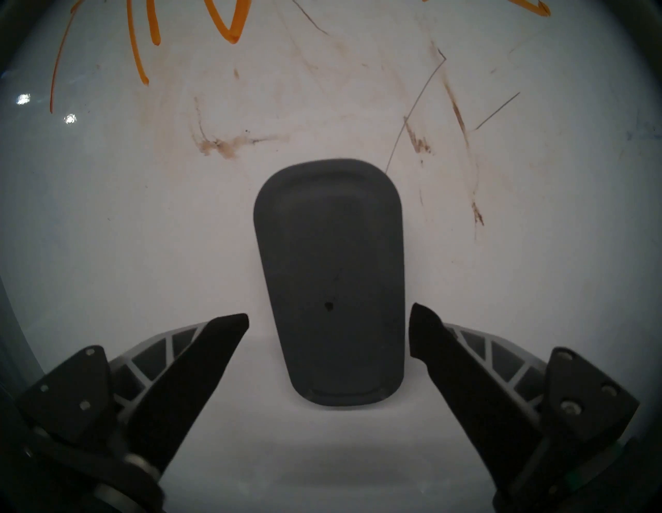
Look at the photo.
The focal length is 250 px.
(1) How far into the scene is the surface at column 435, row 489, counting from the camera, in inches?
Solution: About 8.1 inches from the camera.
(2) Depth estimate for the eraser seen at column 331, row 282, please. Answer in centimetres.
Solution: It's roughly 10.4 centimetres from the lens.
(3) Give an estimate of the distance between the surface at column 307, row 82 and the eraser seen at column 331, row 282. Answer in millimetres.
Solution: approx 85 millimetres
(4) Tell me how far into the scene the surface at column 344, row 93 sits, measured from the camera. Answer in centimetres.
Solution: The depth is 10.0 centimetres.
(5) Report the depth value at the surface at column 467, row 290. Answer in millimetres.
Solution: Roughly 128 millimetres from the viewpoint.
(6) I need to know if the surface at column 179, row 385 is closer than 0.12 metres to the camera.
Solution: Yes.
